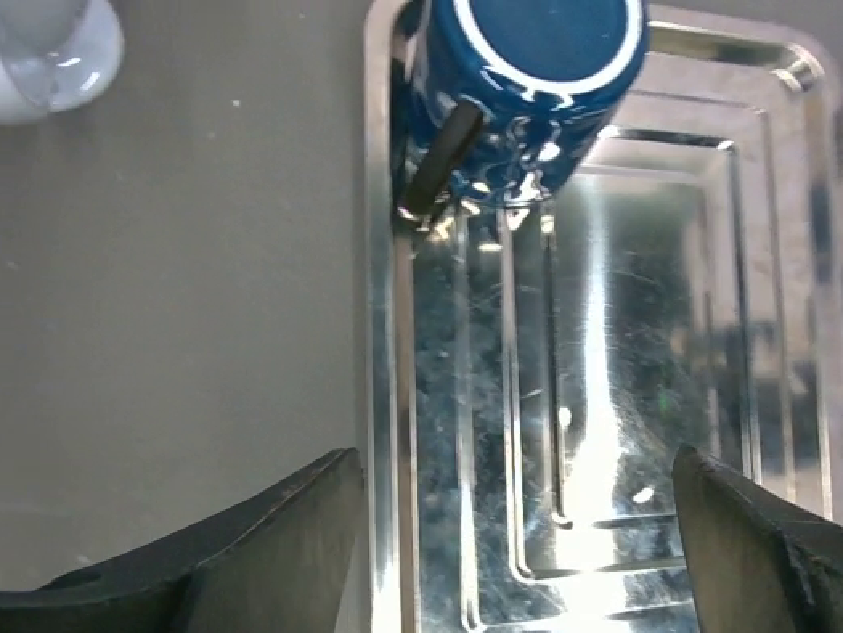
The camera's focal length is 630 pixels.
(1) If someone blew on the metal tray at [610, 325] from the side facing away from the middle of the photo, which way would it drift in the image, right or left? Format: JSON
Solution: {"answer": "left"}
(2) To put the white faceted ceramic mug at the image centre by sliding the object itself, should it move right or left? Format: JSON
Solution: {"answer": "right"}
